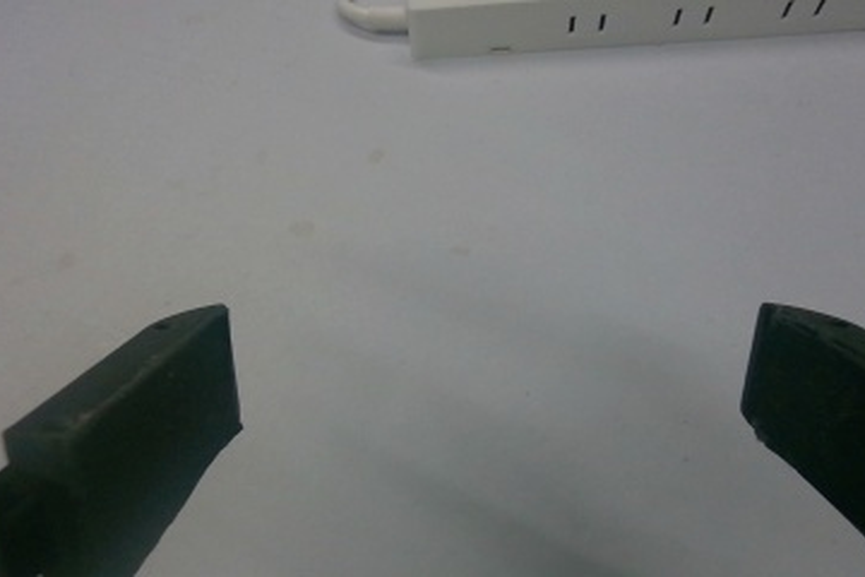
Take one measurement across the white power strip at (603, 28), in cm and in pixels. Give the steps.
True size ~ 20.6 cm
Edges: (376, 28), (849, 28)
Size in pixels = 849 - 376 = 473 px
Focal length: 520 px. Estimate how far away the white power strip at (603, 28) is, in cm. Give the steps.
Depth = focal length * true size / size in pixels = 520 * 20.6 / 473 = 22.6 cm
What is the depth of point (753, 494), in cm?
12.9
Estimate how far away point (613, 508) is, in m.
0.13
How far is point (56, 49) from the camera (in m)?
0.27
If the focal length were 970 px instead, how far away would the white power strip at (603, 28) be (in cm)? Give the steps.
Depth = focal length * true size / size in pixels = 970 * 20.6 / 473 = 42.2 cm
